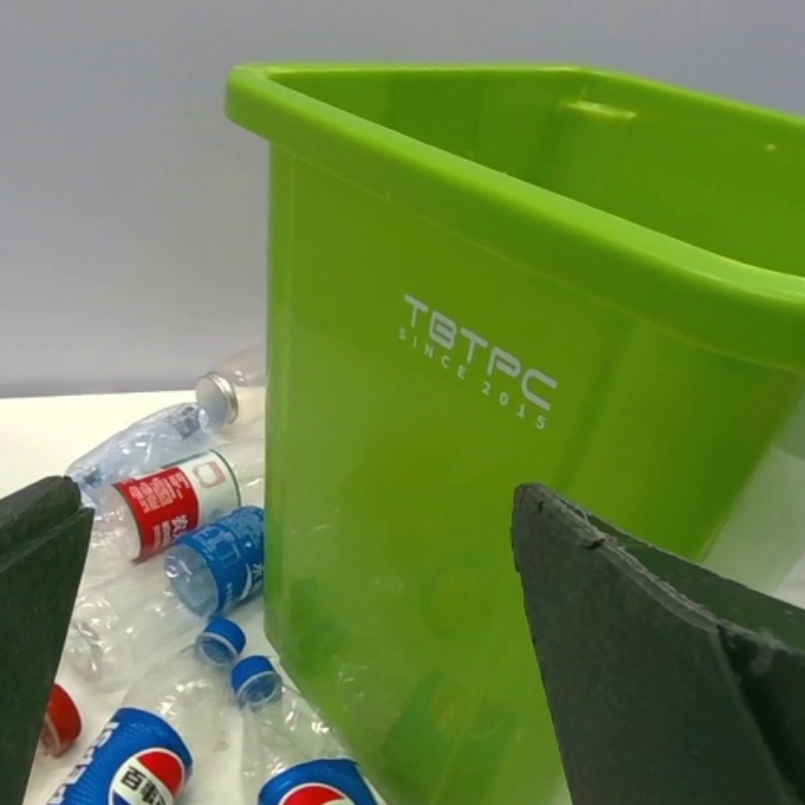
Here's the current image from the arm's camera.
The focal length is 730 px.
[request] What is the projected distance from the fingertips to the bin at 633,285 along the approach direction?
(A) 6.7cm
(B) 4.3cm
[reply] (A)
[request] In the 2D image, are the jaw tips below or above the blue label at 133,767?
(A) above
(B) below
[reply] (A)
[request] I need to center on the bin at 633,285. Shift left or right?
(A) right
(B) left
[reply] (A)
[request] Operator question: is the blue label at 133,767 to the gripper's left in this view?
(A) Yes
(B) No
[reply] (A)
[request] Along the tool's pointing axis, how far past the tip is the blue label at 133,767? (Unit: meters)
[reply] 0.015m
